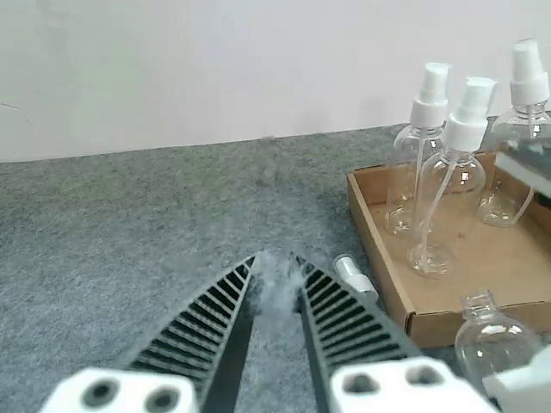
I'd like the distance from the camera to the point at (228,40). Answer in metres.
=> 0.409 metres
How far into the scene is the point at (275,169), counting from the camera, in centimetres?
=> 42.6 centimetres
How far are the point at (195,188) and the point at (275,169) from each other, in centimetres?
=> 8.9 centimetres
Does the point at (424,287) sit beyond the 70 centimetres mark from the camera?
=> no
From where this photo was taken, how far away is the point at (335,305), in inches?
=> 4.0 inches
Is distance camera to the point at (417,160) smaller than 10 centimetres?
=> no
